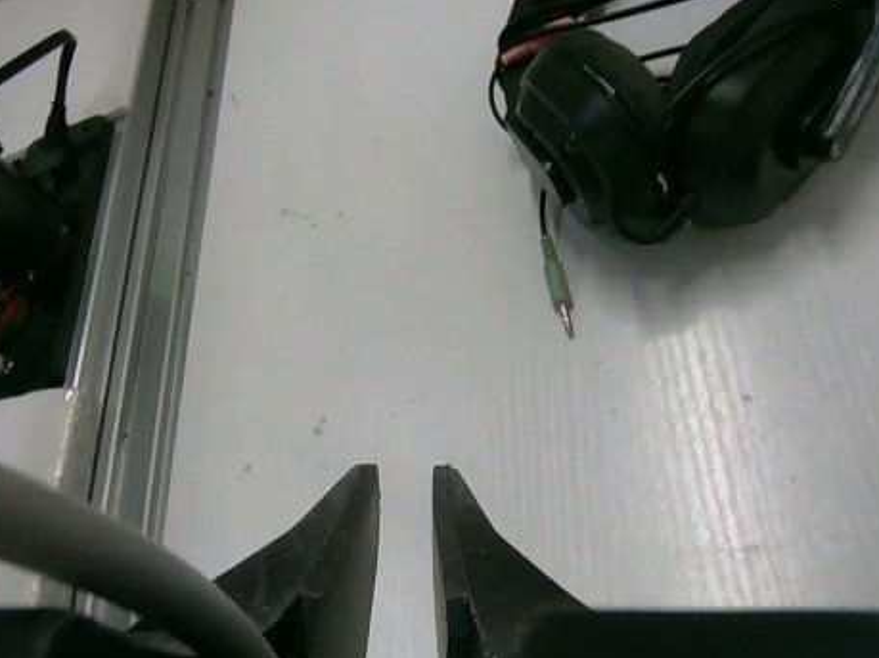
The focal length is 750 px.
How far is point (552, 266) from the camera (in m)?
0.321
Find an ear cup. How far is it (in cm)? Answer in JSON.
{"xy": [588, 106], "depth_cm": 26.3}
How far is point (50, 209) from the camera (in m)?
0.441
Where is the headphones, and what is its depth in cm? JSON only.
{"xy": [711, 144], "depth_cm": 25.4}
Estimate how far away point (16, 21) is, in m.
0.612
